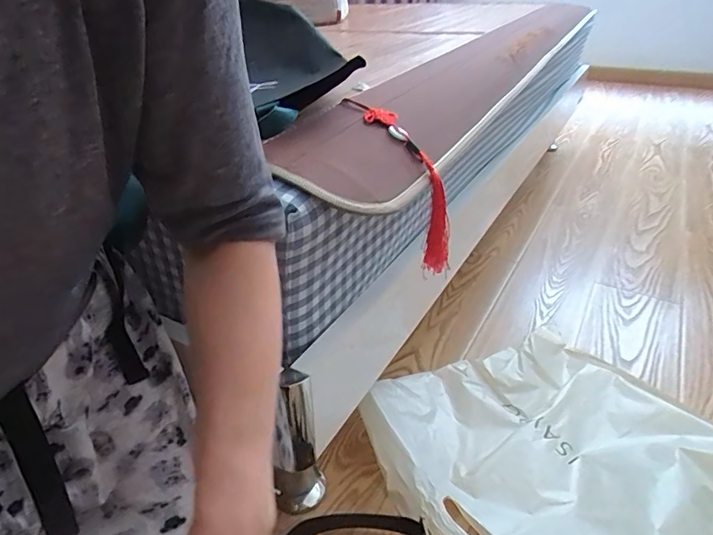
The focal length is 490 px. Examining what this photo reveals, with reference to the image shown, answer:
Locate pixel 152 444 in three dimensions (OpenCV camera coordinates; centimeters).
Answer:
(-19.8, 17.1, 46.4)

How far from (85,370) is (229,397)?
194mm

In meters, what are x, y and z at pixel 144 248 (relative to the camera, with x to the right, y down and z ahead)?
(-0.230, -0.020, 0.515)

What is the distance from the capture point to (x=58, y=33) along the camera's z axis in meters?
0.215

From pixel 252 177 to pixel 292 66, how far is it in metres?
0.361

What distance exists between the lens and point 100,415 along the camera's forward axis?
1.492 feet

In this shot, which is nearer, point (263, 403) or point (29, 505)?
point (263, 403)

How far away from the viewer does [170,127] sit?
0.283 metres

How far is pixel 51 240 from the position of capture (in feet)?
0.868

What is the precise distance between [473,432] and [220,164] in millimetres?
607

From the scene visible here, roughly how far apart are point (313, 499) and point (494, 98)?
77.6 cm

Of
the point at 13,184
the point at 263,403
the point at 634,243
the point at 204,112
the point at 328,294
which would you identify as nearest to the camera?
the point at 13,184

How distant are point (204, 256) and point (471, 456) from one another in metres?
0.532

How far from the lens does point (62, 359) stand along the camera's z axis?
1.366 feet

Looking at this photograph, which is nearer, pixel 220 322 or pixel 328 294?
pixel 220 322

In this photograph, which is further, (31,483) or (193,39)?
(31,483)

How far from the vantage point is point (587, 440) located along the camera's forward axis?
29.25 inches

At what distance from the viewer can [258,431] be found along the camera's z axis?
1.062 ft

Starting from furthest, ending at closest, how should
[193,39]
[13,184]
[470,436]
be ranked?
[470,436], [193,39], [13,184]

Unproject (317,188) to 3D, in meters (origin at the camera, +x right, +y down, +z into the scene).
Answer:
(-0.037, -0.073, 0.451)

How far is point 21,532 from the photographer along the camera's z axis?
0.377 metres

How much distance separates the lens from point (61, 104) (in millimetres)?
233

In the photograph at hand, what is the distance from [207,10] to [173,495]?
418 mm
